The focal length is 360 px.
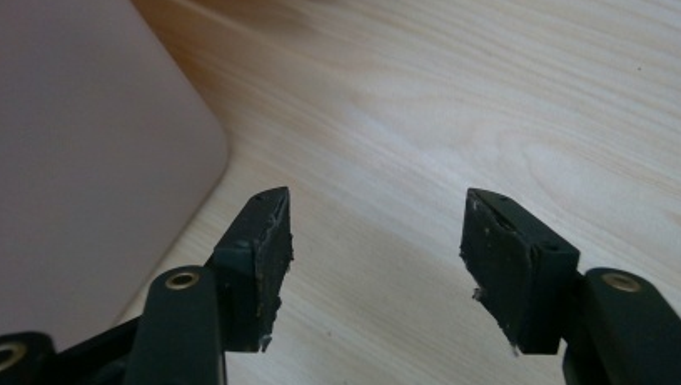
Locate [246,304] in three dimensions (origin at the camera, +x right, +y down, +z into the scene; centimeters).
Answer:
(-1.9, 2.3, 7.4)

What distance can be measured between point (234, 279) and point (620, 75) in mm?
212

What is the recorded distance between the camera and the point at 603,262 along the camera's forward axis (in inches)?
6.12

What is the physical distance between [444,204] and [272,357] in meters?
0.101

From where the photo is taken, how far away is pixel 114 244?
13.3cm

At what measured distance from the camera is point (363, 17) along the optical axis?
0.665 feet

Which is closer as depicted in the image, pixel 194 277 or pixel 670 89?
pixel 194 277

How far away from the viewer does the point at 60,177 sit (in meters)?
0.101

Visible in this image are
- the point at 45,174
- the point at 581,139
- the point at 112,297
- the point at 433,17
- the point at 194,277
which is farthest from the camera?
the point at 433,17

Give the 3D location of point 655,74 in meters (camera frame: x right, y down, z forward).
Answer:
(0.160, -0.060, 0.181)

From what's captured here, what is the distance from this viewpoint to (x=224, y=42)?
0.203m

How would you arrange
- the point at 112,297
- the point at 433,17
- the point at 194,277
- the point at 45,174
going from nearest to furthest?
the point at 194,277 → the point at 45,174 → the point at 112,297 → the point at 433,17

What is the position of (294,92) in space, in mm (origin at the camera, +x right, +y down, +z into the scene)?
(-24, -53, 190)

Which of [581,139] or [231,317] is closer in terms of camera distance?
[231,317]

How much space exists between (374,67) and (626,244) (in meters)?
0.144

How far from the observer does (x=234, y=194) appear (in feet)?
0.575

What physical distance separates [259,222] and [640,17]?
0.233 m

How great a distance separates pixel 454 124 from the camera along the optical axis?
179mm

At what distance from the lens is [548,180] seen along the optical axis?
0.551ft

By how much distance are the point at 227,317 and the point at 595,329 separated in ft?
0.219

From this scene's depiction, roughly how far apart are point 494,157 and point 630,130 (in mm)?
68

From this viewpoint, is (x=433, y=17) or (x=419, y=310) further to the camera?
(x=433, y=17)

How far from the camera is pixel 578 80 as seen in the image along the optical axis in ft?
0.599
